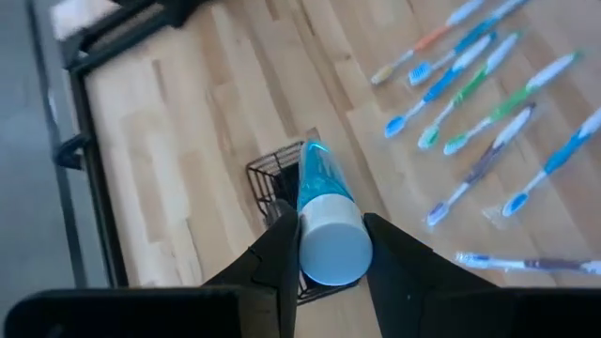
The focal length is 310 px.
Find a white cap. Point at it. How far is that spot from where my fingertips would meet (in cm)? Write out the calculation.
Where the fingertips would meet: pixel (331, 225), depth ≈ 11.0 cm
White cap: pixel (336, 250), depth ≈ 9.1 cm
Ahead = object depth - fingertip depth = 9.1 - 11.0 = -1.9 cm
Right of the fingertips ≈ 0.0 cm
Down from the fingertips ≈ 0.4 cm
Total distance = sqrt(ahead^2 + right^2 + down^2) = sqrt((-1.9)^2 + 0.0^2 + 0.4^2) = 1.9 cm
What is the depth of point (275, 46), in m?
0.461
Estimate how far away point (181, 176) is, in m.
0.475
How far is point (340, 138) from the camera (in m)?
0.439
